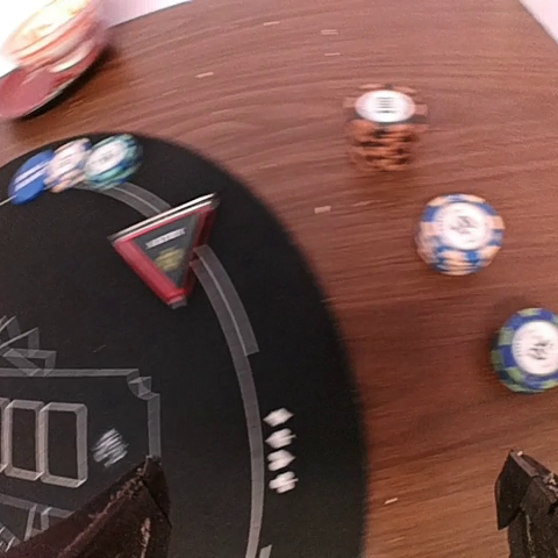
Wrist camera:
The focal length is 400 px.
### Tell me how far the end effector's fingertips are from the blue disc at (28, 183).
32.6 cm away.

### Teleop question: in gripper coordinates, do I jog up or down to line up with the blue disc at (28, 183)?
Move up.

